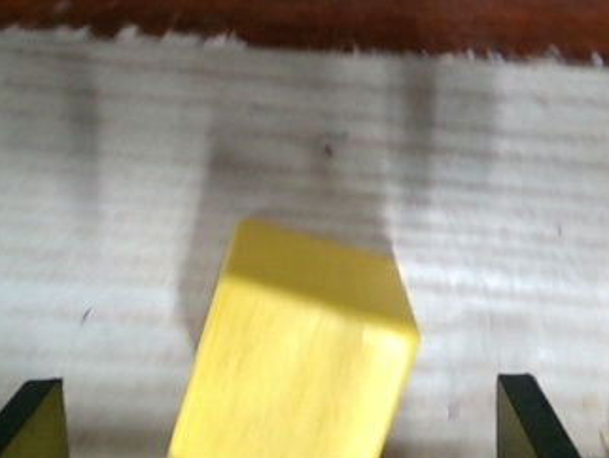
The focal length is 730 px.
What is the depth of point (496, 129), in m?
0.216
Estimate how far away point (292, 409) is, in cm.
17.3
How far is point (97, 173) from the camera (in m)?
0.216
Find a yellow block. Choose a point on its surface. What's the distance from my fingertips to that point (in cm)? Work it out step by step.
Where the fingertips would meet: pixel (281, 388), depth ≈ 16.4 cm
Yellow block: pixel (297, 356), depth ≈ 17.2 cm
Ahead = object depth − fingertip depth = 17.2 − 16.4 = 0.8 cm
Right of the fingertips ≈ 0.3 cm
Down from the fingertips ≈ -0.5 cm
Distance = √(ahead² + right² + down²) = √(0.8² + 0.3² + (-0.5)²) = 1.0 cm
